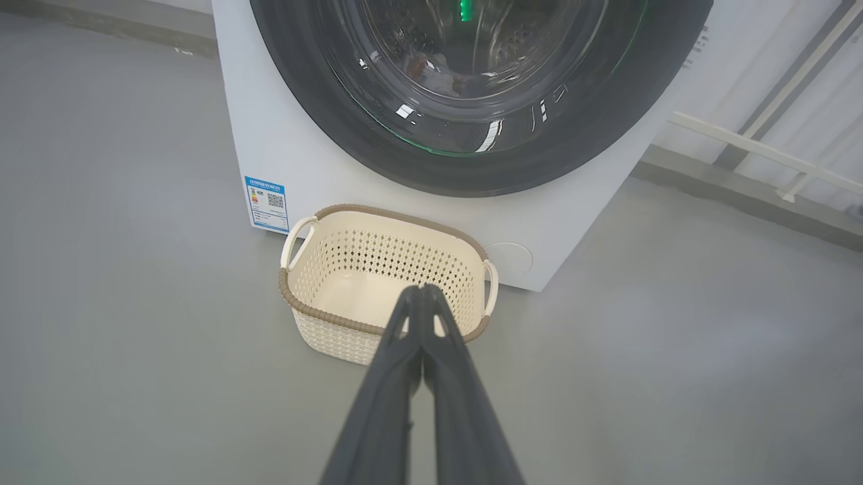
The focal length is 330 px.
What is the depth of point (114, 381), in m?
0.387
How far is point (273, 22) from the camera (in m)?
0.343
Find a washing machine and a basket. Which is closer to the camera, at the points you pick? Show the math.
Washing machine: at (466, 113), depth ~ 43.5 cm
Basket: at (373, 251), depth ~ 57.5 cm
Comparison: 43.5 < 57.5
Closer to the camera: washing machine
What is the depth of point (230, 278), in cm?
53.1
